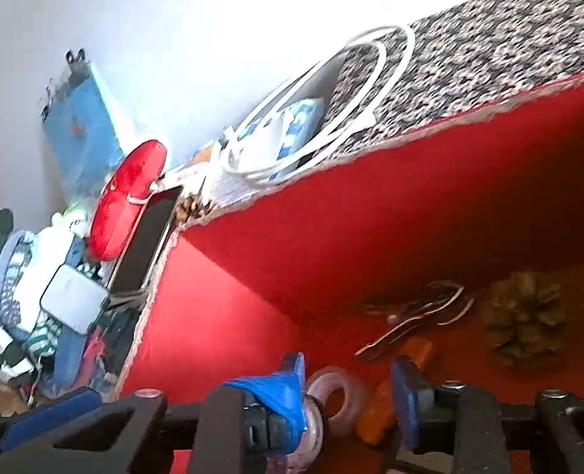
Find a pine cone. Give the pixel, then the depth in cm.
x=526, y=320, 19.2 cm
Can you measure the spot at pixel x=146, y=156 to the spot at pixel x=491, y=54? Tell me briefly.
Somewhere around 47.8 cm.
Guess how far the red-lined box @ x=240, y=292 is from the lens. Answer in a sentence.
The camera is 30.3 cm from the red-lined box @ x=240, y=292.
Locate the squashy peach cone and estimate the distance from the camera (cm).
I don't see any squashy peach cone in this image.
